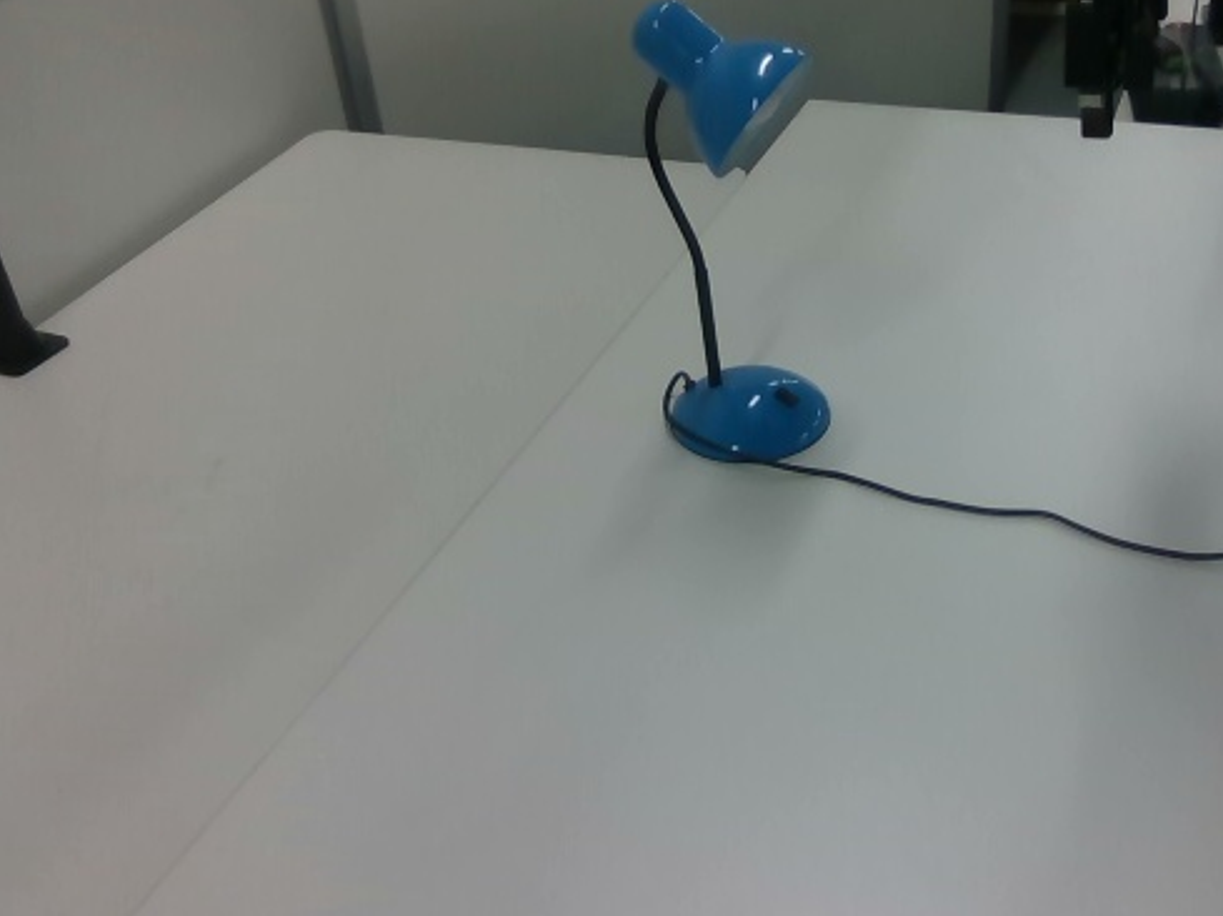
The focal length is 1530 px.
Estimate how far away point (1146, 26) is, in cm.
111.8
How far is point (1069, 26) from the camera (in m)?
1.04
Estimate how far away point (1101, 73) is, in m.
1.05
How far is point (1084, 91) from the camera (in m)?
1.07
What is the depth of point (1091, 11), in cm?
102.7
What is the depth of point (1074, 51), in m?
1.04
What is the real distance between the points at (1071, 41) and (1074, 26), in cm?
1.0
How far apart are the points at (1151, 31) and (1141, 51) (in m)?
0.02
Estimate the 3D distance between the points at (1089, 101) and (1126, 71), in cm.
9.9
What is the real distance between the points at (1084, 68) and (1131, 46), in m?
0.09
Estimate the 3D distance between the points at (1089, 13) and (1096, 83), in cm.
4.7
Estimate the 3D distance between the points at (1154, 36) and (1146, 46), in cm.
0.9
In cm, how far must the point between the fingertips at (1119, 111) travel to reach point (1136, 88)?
4.3
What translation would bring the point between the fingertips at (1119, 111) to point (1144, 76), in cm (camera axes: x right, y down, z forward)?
2.4, -3.2, 2.0
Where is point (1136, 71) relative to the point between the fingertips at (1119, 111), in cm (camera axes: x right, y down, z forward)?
1.9, -3.6, 2.1
